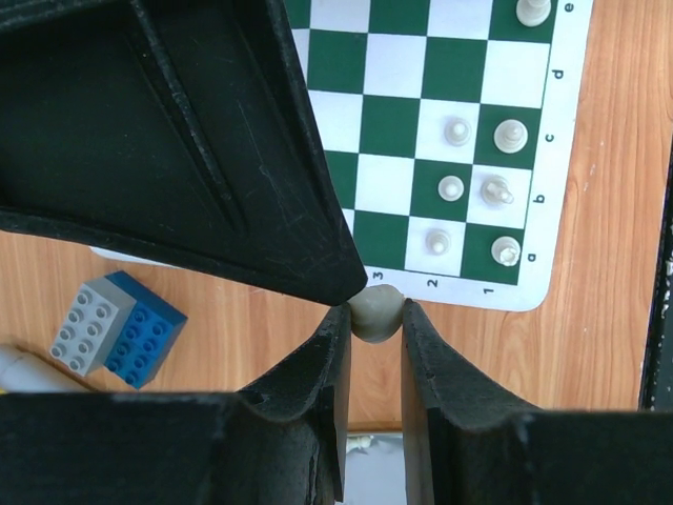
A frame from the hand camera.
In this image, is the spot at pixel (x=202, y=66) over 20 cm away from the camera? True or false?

false

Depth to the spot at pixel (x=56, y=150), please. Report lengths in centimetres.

8.6 cm

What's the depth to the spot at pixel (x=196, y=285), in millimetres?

348 mm

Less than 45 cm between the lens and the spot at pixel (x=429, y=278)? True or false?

true

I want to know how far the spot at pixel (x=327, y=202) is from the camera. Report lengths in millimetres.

108 mm

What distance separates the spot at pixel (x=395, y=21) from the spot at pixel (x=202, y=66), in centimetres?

22.3 cm

